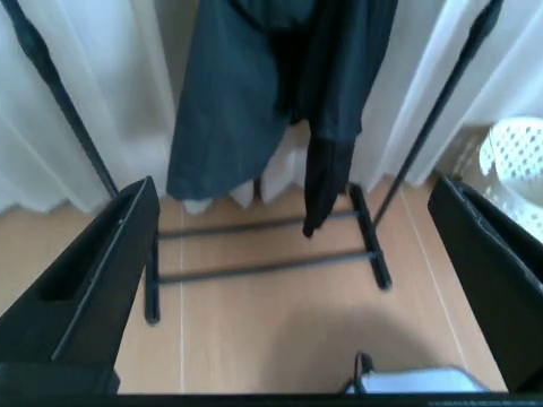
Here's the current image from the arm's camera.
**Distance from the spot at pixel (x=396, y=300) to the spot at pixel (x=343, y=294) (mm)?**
172

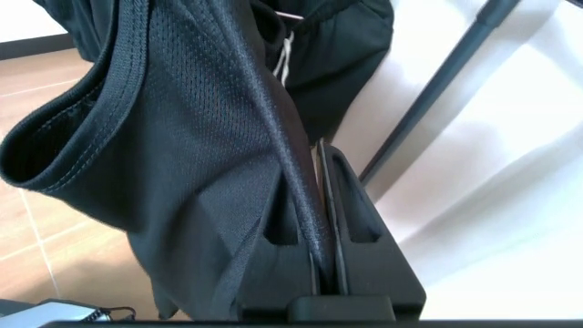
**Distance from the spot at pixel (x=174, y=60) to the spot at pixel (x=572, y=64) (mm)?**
513

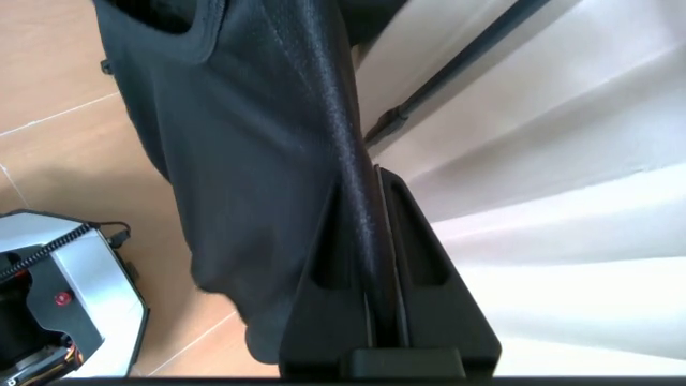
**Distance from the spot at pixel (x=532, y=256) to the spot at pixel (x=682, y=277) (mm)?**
233

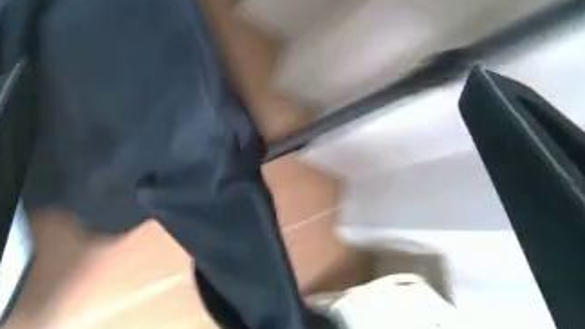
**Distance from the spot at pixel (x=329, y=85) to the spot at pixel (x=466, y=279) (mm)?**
466

